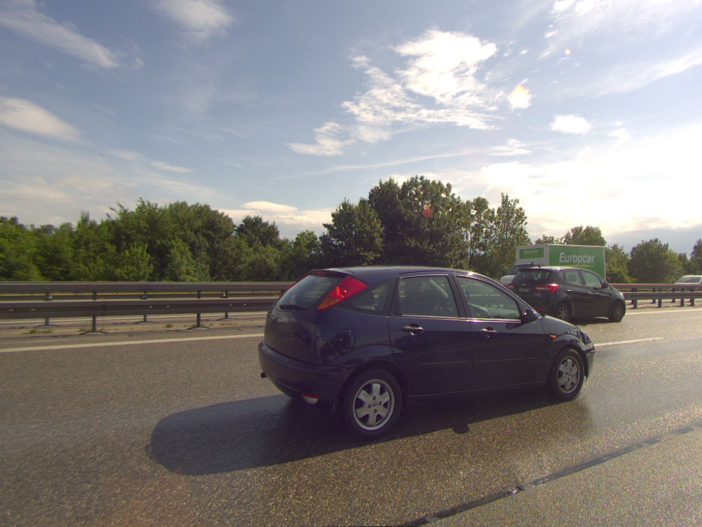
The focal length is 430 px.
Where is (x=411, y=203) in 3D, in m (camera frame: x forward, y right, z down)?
(45.40, 6.45, -6.06)

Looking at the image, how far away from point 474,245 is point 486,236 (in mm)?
4604

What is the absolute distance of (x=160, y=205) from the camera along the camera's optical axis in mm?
62216

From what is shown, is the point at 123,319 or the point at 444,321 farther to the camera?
the point at 123,319

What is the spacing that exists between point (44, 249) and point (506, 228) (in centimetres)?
5119

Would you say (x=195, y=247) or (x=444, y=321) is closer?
(x=444, y=321)

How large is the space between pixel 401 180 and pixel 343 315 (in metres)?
44.6

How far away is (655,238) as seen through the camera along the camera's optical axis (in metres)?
67.6

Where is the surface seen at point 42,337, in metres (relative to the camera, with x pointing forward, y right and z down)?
(8.28, -5.65, 1.31)

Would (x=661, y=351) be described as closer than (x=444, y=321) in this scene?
No

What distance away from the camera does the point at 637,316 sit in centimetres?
1340

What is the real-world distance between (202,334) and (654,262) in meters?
71.5

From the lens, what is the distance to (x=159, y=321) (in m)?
10.9

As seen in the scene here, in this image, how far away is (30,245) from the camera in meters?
56.9

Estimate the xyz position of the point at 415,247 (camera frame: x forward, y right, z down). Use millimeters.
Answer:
(41551, 6309, -1462)

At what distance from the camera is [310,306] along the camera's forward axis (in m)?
3.59

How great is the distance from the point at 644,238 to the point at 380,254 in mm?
48464

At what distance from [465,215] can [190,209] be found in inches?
1676

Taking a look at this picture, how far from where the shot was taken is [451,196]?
49838 millimetres

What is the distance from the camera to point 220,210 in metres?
71.6

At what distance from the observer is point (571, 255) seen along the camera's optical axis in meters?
27.6

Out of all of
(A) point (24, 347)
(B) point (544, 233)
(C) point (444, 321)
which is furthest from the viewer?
(B) point (544, 233)

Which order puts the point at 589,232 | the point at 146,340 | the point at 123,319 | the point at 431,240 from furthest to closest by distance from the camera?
the point at 589,232
the point at 431,240
the point at 123,319
the point at 146,340
